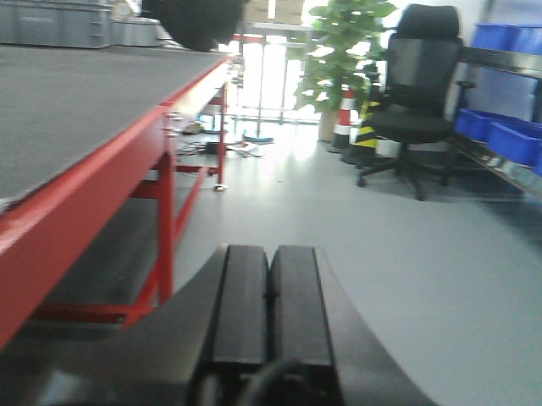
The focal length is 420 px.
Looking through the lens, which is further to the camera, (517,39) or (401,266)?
(517,39)

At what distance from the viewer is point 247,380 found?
0.079m

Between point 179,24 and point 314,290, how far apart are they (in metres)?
2.568

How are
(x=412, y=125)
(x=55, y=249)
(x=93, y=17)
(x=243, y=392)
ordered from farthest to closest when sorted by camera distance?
(x=412, y=125) > (x=93, y=17) > (x=55, y=249) > (x=243, y=392)

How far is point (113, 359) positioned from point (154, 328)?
1.3 centimetres

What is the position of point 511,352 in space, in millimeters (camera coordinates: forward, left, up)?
(1366, -812, -556)

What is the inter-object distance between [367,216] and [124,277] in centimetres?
129.6

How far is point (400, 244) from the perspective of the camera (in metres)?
2.005

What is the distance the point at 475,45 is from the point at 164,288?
2.431 metres

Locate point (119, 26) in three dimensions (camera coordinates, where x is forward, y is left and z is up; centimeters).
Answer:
(244.2, 82.9, 90.6)

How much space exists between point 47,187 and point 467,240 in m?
2.069

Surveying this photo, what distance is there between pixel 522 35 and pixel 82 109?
2.282 meters

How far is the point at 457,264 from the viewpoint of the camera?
1.865 meters

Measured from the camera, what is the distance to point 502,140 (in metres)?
2.290

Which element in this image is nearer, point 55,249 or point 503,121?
point 55,249

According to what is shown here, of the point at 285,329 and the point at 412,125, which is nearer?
the point at 285,329

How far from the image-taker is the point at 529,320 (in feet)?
5.005

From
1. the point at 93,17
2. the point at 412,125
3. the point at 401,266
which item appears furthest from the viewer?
the point at 412,125

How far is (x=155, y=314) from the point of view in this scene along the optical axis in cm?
8.9

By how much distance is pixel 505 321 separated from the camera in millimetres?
1511

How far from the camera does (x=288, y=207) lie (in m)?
2.326

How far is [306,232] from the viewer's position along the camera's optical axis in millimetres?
2060

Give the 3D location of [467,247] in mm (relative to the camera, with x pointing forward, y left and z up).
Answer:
(2017, -985, -313)
